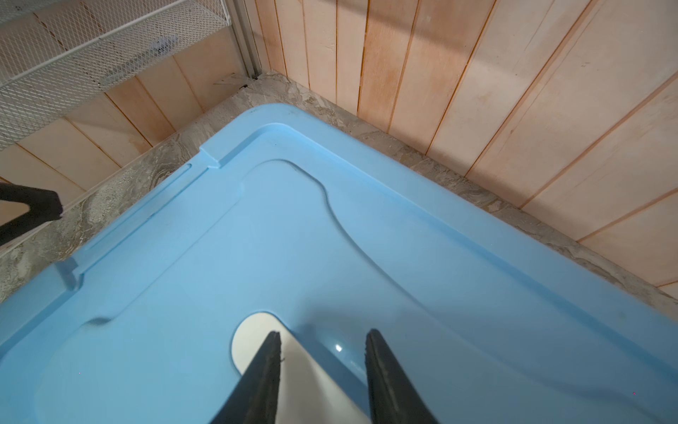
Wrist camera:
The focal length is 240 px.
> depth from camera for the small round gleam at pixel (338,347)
approximately 10.3 centimeters
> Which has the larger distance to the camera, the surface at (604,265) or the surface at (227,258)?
the surface at (604,265)
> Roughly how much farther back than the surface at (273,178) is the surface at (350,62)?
approximately 22.0 centimeters
